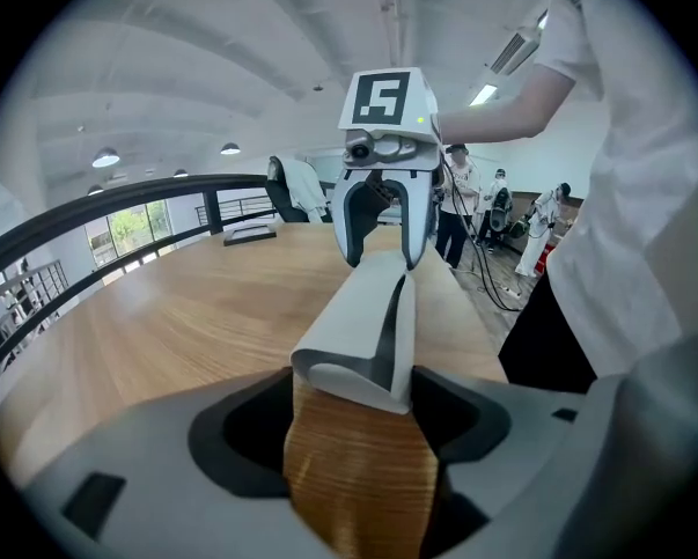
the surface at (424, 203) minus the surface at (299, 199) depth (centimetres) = -76.5
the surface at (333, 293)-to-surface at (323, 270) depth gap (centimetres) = 6.3
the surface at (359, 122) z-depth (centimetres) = 13.8
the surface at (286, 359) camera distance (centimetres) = 12.8
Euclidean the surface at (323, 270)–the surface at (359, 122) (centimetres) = 20.5
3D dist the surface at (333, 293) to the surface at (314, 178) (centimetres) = 106.5
